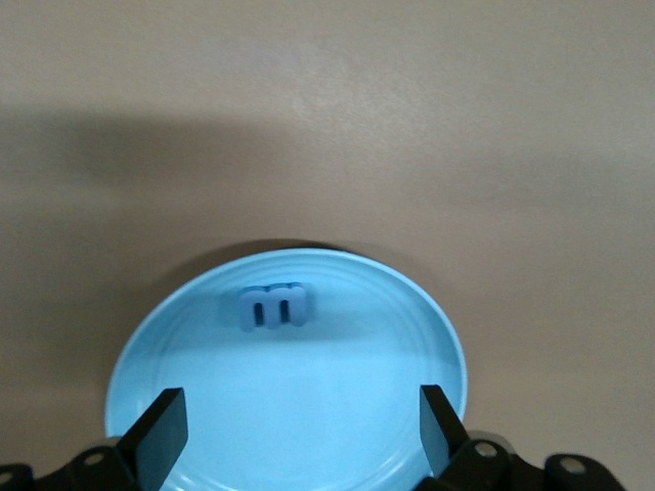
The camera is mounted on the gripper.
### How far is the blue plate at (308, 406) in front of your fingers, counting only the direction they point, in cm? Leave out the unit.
6.9

